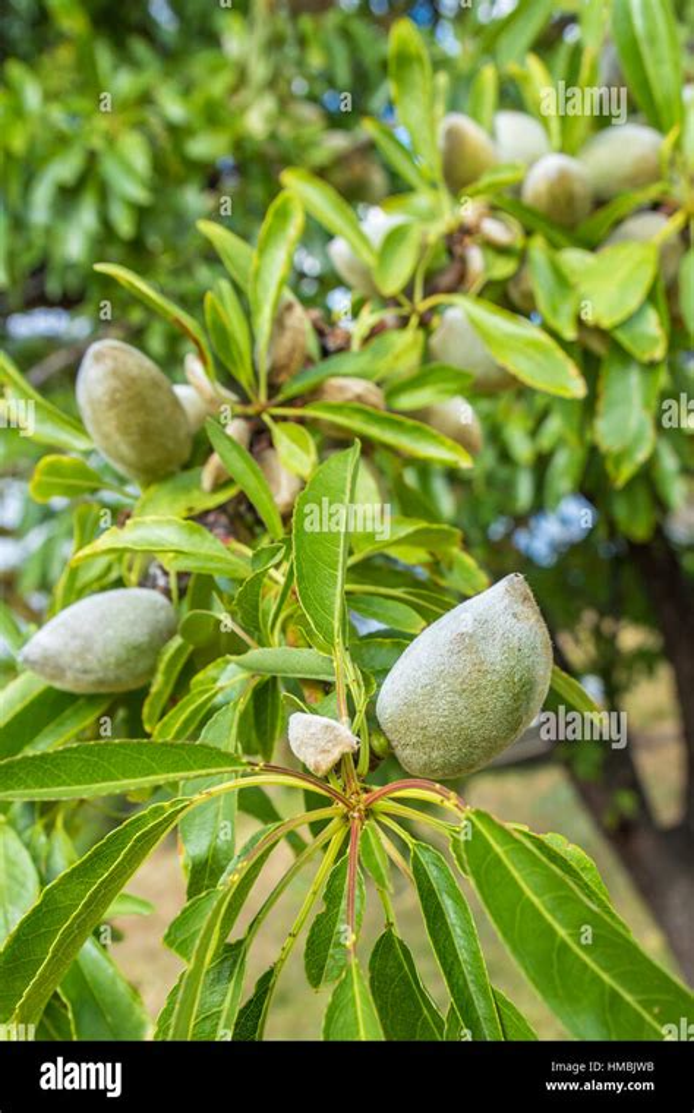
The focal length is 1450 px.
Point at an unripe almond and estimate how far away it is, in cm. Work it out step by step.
Position in the image: (469, 683)
Edge pixels: (404, 768), (533, 598)
Span in pixels = √((533 - 404)² + (768 - 598)²) = 213 px
Physical span ≈ 3.8 cm
Distance = focal length · physical span / span in pixels = 1450 · 3.8 / 213 = 25.9 cm
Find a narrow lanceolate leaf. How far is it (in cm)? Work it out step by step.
Position in the image: (325, 544)
Edge pixels: (318, 636), (331, 456)
Span in pixels = √((331 - 318)² + (636 - 456)²) = 180 px
Physical span ≈ 3.5 cm
Distance = focal length · physical span / span in pixels = 1450 · 3.5 / 180 = 28.2 cm
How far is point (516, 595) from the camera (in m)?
0.26
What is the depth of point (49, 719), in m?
0.34
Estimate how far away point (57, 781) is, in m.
0.27
